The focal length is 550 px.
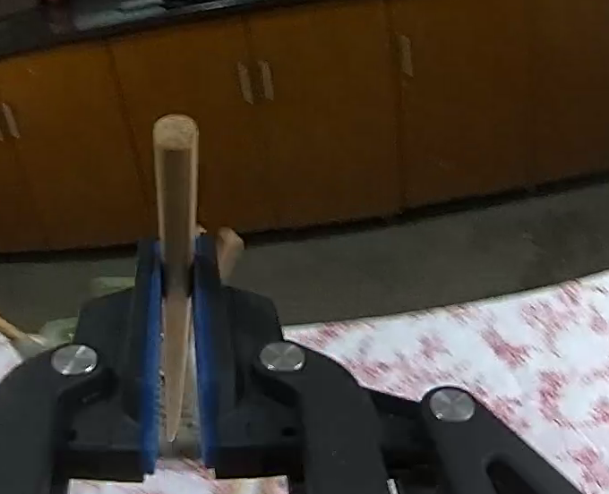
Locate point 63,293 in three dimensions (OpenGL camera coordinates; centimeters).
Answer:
(-73.2, -16.8, -159.3)

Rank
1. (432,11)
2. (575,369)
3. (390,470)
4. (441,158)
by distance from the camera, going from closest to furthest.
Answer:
(390,470) < (575,369) < (432,11) < (441,158)

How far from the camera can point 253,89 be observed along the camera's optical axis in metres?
1.416

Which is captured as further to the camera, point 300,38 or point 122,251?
point 122,251

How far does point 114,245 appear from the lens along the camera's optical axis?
70.38 inches

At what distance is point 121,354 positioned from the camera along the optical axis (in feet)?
0.282

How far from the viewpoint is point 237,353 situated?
0.299 ft

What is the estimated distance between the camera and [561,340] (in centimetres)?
47.4

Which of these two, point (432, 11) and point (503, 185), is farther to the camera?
point (503, 185)

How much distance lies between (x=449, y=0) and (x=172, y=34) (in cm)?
74.2

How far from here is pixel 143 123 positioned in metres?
1.452

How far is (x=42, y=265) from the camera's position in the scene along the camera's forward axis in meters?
1.728

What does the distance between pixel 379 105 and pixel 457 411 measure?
1.460 m

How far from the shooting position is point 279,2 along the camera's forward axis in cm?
128.6

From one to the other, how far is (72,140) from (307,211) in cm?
72.7

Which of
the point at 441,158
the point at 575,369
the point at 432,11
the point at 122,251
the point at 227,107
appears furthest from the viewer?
the point at 122,251

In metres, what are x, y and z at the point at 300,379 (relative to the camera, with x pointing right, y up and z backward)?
(0.000, -0.020, -0.083)

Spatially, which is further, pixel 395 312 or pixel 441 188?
pixel 441 188

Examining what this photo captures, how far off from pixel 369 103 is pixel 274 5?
37.2 centimetres

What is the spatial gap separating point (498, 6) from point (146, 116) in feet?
3.361

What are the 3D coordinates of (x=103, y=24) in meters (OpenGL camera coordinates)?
(-0.527, 0.586, -1.303)

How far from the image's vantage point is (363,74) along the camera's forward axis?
1414mm

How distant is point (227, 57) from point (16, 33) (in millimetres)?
696
